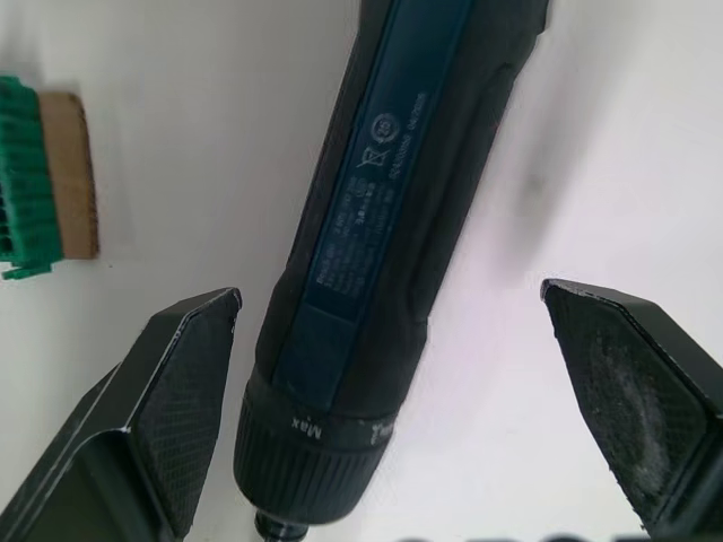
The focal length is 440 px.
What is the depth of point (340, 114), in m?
0.090
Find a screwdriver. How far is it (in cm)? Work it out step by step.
Pixel: (373, 226)
Edge pixels: (297, 230), (441, 284)
Size in the image = √((441 - 297)² + (284 - 230)²) = 154 px
Actual size ≈ 3.3 cm
Distance = focal length · actual size / size in the image = 440 · 3.3 / 154 = 9.4 cm
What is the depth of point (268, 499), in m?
0.100
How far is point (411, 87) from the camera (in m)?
0.082
